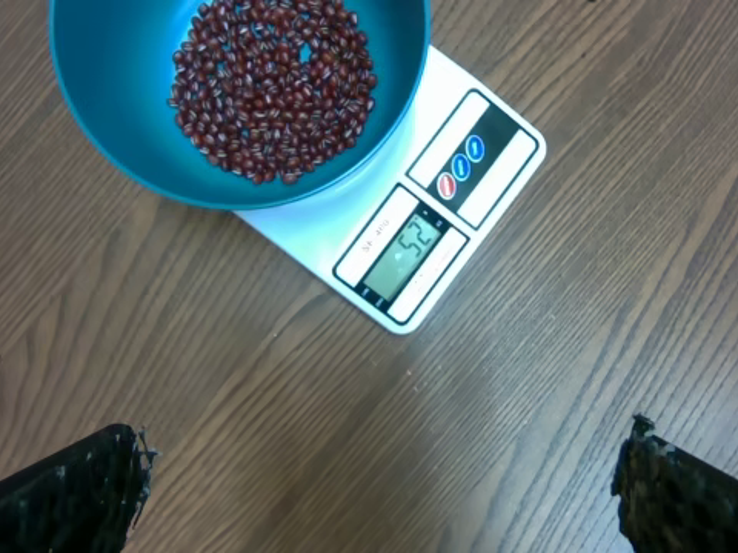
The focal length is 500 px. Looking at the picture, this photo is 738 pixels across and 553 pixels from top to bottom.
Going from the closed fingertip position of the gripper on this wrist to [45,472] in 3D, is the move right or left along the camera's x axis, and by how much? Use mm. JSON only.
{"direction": "left", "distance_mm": 49}

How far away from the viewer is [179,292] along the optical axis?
0.32m

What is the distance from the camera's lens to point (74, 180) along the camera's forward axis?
0.32 metres

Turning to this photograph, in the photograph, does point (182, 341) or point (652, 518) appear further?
point (182, 341)

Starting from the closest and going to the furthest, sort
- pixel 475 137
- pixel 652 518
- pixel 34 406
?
pixel 652 518 → pixel 475 137 → pixel 34 406

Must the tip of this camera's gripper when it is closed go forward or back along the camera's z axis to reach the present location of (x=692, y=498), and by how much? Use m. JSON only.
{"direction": "back", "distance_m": 0.021}

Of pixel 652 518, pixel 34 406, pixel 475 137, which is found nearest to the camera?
pixel 652 518

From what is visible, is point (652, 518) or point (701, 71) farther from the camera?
point (701, 71)

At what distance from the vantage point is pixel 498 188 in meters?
0.30

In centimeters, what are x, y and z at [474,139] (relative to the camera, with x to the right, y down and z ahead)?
(6.4, -8.3, 29.9)

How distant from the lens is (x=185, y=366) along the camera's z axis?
0.32m

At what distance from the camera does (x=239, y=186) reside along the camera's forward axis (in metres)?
0.28

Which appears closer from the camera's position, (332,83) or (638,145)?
(332,83)

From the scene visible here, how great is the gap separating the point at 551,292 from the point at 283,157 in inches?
7.22

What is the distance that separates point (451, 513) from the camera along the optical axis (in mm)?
310

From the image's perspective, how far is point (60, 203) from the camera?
1.062 ft

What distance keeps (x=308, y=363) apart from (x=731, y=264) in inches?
10.96

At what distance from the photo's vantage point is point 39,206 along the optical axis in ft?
1.06

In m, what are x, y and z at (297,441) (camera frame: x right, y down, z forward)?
(-0.044, 0.104, 0.314)

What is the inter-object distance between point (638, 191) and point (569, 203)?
4.6 centimetres

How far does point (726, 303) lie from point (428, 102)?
0.23 m

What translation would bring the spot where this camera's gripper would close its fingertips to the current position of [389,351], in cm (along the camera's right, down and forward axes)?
(1.1, 1.3, 22.0)

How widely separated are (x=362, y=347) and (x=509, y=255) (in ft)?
0.36

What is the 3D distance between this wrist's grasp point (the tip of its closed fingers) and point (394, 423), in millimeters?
226

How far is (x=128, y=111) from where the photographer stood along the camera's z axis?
0.853 feet

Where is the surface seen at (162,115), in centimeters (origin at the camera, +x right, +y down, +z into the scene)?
(-11.3, -8.8, 27.7)

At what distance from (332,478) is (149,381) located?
0.427 feet
